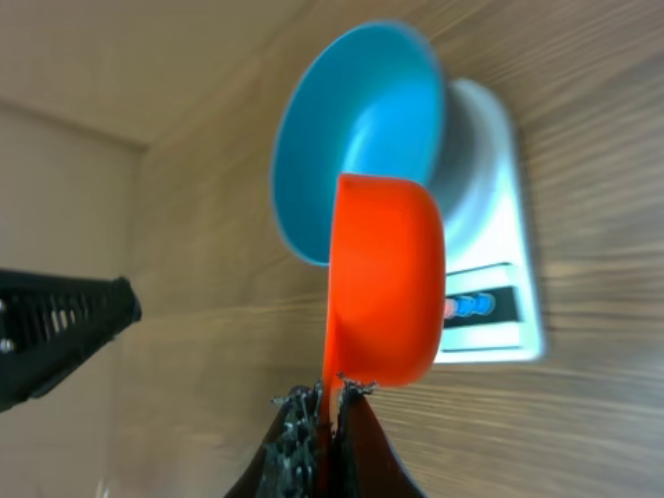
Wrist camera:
whether the spot at (577, 21) is farther from the viewer than the spot at (271, 350)
A: No
B: Yes
A
How far does the camera sit from the spot at (357, 441)?
A: 2.7 inches
B: 1.2 inches
C: 0.8 inches
D: 1.8 inches
A
Which lies at the greater depth: the spot at (583, 198) or the spot at (35, 210)?
A: the spot at (583, 198)
B: the spot at (35, 210)
B
Quick one: the spot at (623, 76) nearer the lens than the spot at (212, 40)?
A: Yes
B: No
A
Distance from the spot at (623, 76) to the spot at (212, 40)?
A: 9.7 inches
B: 21.0 inches
C: 45.5 inches
D: 4.5 inches
B
